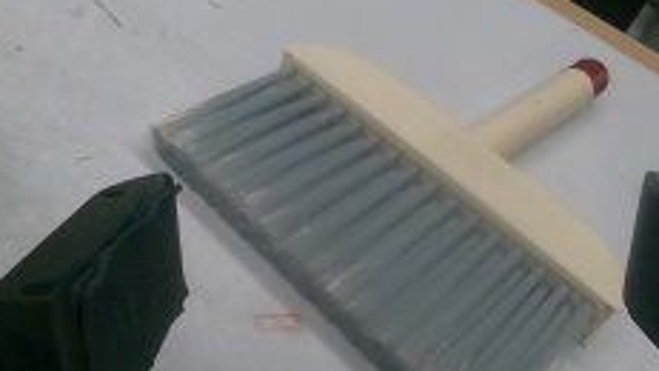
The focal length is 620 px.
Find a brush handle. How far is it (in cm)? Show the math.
Position in the image: (560, 98)
Edges: (531, 88), (555, 127)
Size in pixels = √((555 − 531)² + (127 − 88)²) = 46 px
True size ≈ 2.2 cm
Distance = focal length × true size / size in pixels = 620 × 2.2 / 46 = 29.7 cm
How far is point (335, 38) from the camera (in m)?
0.318
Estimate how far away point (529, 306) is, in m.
0.202
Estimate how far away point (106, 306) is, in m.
0.073
